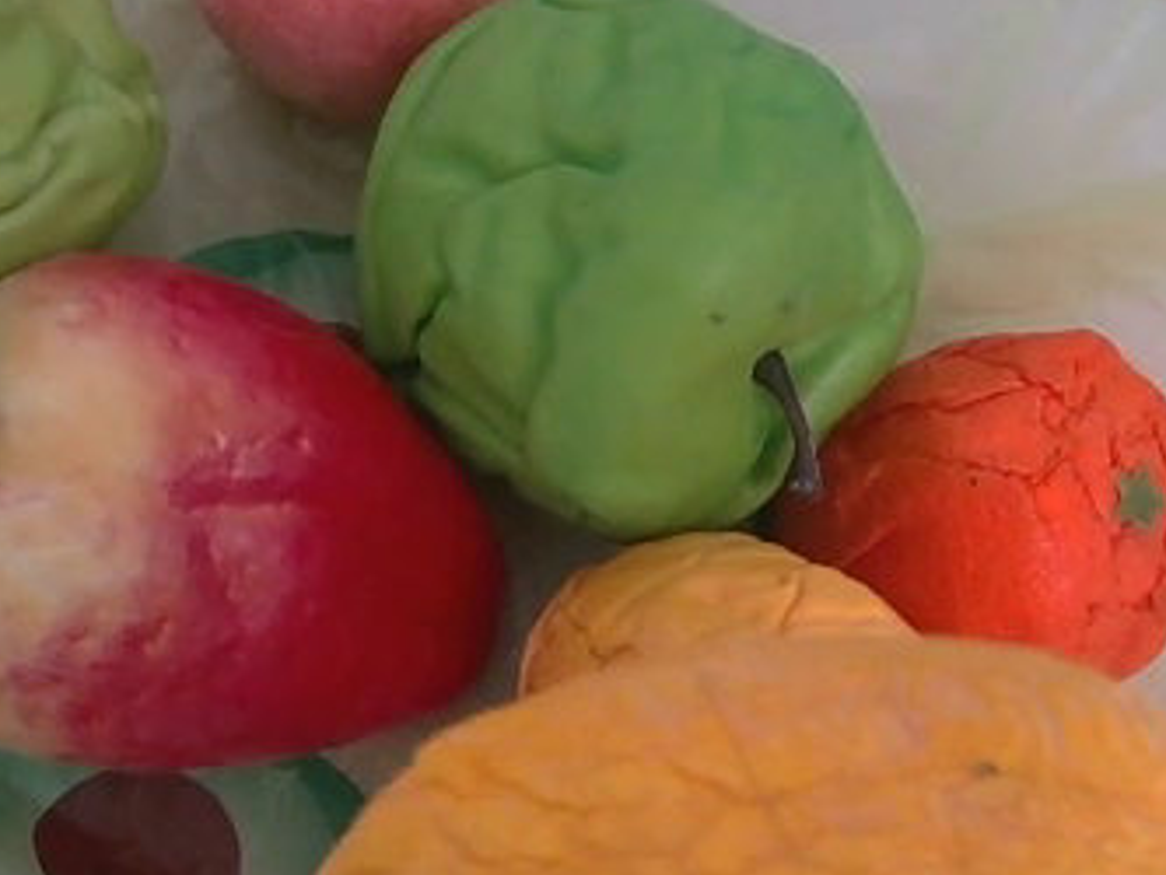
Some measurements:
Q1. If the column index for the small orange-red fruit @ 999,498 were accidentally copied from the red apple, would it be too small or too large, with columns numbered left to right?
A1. too small

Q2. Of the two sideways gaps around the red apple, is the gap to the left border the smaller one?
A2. yes

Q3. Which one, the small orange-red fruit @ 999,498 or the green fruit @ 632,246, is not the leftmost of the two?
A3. the small orange-red fruit

